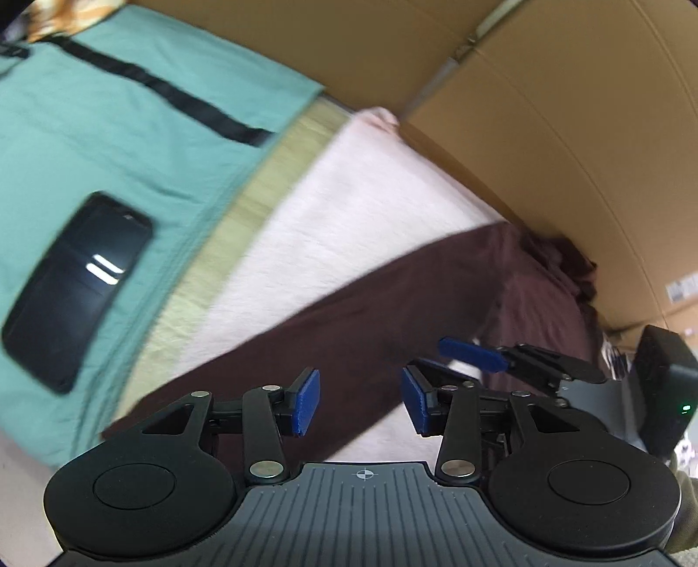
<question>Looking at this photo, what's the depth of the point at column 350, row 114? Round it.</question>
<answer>Around 41cm.</answer>
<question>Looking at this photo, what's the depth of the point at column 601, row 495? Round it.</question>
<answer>Around 4cm.</answer>
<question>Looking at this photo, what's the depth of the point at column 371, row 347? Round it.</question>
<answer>Around 27cm.</answer>
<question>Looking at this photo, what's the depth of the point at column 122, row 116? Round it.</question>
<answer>Around 22cm.</answer>
